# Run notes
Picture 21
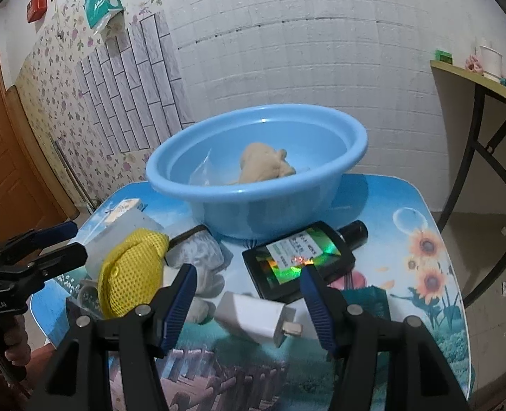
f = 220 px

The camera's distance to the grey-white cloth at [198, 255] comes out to 193 mm.
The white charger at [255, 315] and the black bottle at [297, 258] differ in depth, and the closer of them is the white charger.
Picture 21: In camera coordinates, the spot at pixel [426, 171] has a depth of 660 mm.
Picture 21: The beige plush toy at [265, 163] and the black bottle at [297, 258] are 84 mm apart.
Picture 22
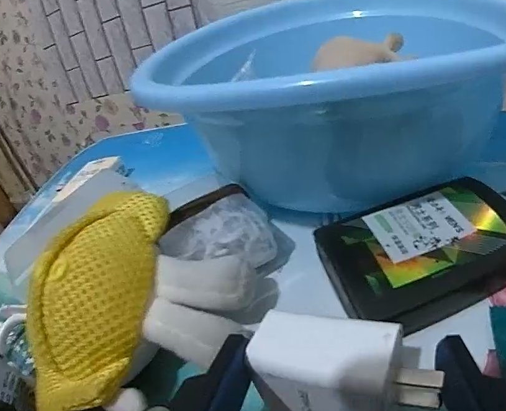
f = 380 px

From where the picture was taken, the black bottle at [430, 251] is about 140 mm away.
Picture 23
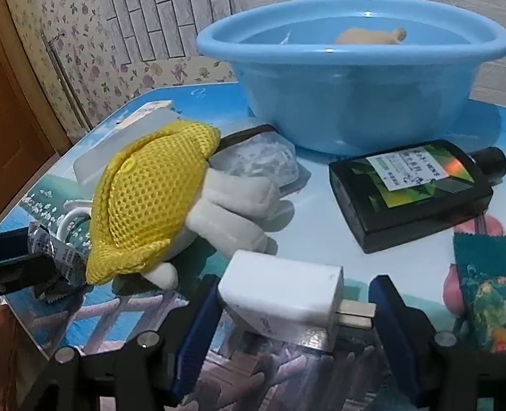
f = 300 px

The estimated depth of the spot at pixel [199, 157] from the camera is 166 mm.
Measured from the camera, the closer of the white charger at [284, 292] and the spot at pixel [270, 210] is the white charger at [284, 292].
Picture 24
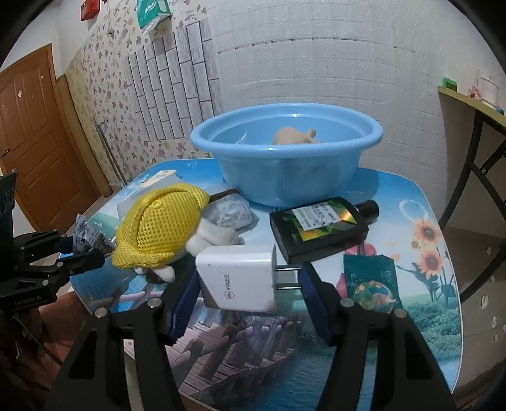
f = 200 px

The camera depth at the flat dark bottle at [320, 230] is 169 mm.
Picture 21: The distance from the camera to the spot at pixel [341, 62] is 527 mm.
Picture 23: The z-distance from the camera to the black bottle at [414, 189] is 146 mm.
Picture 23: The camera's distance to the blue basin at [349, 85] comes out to 147 mm.
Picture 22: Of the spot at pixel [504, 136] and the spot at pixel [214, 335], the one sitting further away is the spot at pixel [504, 136].
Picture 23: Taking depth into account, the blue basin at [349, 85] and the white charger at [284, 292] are 112 mm apart.
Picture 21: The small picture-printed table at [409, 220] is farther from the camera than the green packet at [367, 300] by 63 mm.
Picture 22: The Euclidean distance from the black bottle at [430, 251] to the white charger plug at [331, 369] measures 72 mm.
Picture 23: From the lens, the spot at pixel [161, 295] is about 163 mm away.
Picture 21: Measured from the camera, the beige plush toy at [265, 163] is 177 mm away.
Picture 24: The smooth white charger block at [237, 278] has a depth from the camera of 101 mm.
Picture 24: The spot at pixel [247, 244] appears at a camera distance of 201 mm.
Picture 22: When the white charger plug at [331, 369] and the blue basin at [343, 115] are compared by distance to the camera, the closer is the white charger plug.
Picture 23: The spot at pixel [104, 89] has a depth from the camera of 1254 mm.
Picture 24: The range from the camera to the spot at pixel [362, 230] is 163 mm.
